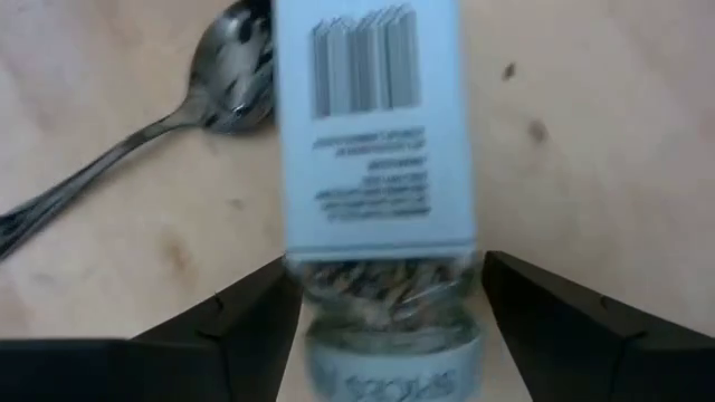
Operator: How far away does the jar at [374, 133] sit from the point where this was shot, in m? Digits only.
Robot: 0.071
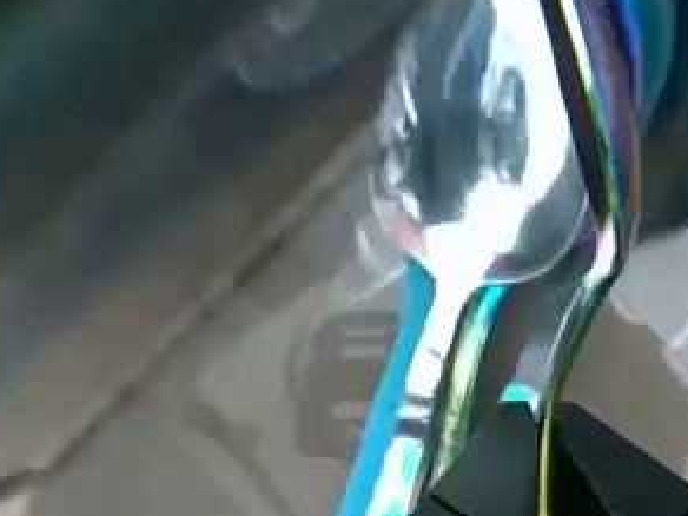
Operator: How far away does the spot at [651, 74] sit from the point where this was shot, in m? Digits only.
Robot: 0.121
